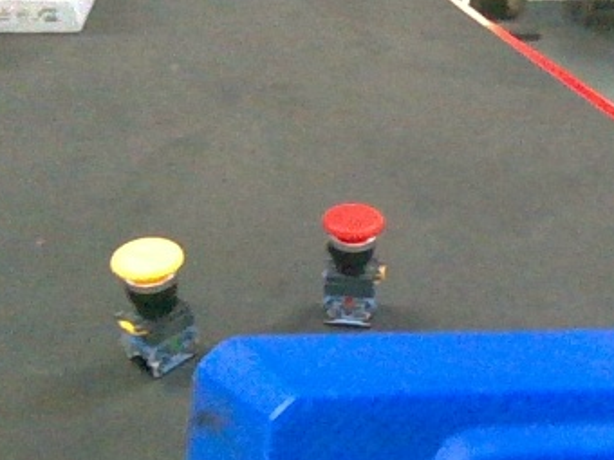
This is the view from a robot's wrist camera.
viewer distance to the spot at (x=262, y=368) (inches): 3.0
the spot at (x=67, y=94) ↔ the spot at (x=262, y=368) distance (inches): 34.8
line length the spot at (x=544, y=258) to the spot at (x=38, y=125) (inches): 21.5
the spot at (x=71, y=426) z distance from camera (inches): 16.7
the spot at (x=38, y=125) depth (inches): 32.4
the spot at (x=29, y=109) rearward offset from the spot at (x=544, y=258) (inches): 10.9
